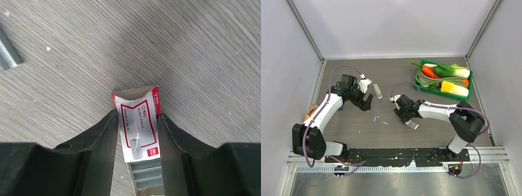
Depth reading at the box at 139,134 in millimetres? No need to be exact. About 144 mm from the camera.
